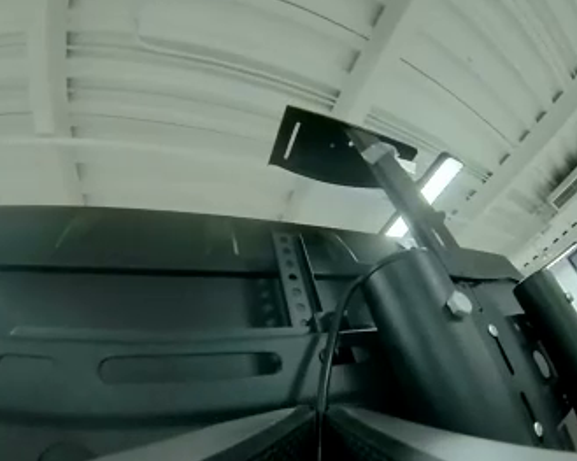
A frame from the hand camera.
In camera coordinates, point 514,97 has a depth of 150 cm.
In camera coordinates, point 470,235 has a depth of 265 cm.
In camera coordinates, point 206,200 has a depth of 180 cm.
In camera coordinates, point 479,198 has a depth of 215 cm.
In camera coordinates, point 199,384 has a depth of 10 cm.
In camera coordinates, point 213,142 has a depth of 153 cm.
The real-world distance between point 514,97 and point 470,235 is approximately 163 cm.
Point 206,200 lies at a distance from point 230,97 of about 71 cm.
